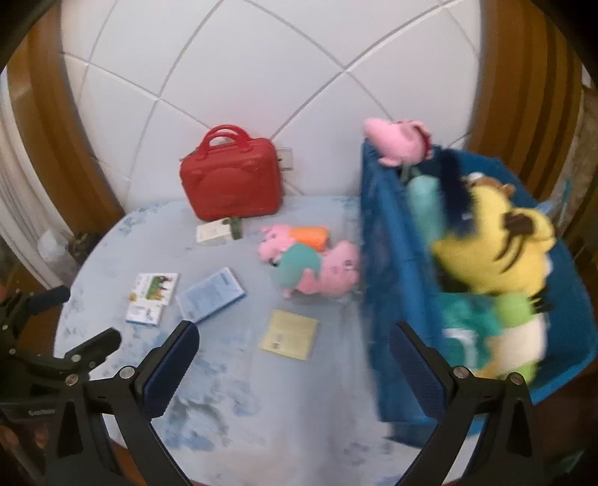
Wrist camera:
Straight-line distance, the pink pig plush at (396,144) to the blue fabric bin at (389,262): 18.9 cm.
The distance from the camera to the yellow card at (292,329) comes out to 48.0 cm.
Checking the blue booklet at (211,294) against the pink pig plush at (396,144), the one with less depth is the pink pig plush.
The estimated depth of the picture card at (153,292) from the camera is 56.1 cm.
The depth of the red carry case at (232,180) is 59.1 cm.
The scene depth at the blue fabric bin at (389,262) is 28.1 cm.
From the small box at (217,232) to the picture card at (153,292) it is 25.7 cm.
